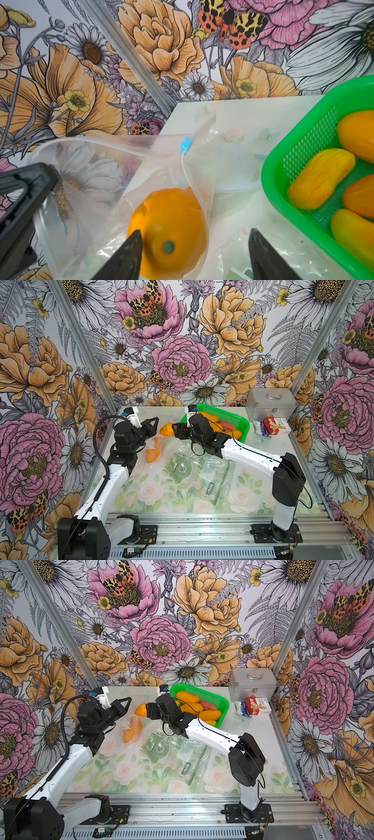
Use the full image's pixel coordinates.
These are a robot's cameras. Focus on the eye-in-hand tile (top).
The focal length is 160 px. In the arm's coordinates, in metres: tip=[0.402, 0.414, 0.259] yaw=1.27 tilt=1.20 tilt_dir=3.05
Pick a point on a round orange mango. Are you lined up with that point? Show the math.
Round orange mango: pixel (169, 232)
Spot straight below the gripper: (200, 238)
Error right in the picture ≈ -0.013 m
Error up in the picture ≈ 0.001 m
Picture right, in the arm's axes = (cos(yaw), sin(yaw)) = (cos(1.27), sin(1.27)) = (0.296, 0.955)
Picture up, in the arm's axes = (-sin(yaw), cos(yaw)) = (-0.955, 0.296)
Move = error right × picture right + error up × picture up = -0.013 × (0.296, 0.955) + 0.001 × (-0.955, 0.296) = (-0.005, -0.012) m
Goal = tip + move = (0.402, 0.414) + (-0.005, -0.012) = (0.397, 0.402) m
Distance to move = √((-0.005)² + (-0.012)²) = 0.013 m
Lined up (within 0.02 m)? 0.013 < 0.02, so yes
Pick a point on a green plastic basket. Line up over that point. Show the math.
Green plastic basket: pixel (314, 135)
Spot straight below the gripper: (200, 238)
Error right in the picture ≈ 0.143 m
Error up in the picture ≈ 0.174 m
Picture right, in the arm's axes = (cos(yaw), sin(yaw)) = (cos(1.27), sin(1.27)) = (0.296, 0.955)
Picture up, in the arm's axes = (-sin(yaw), cos(yaw)) = (-0.955, 0.296)
Move = error right × picture right + error up × picture up = 0.143 × (0.296, 0.955) + 0.174 × (-0.955, 0.296) = (-0.124, 0.188) m
Goal = tip + move = (0.402, 0.414) + (-0.124, 0.188) = (0.278, 0.602) m
Distance to move = √((-0.124)² + 0.188²) = 0.225 m
Lined up to begin with (within 0.02 m)? 0.225 ≥ 0.02, so no
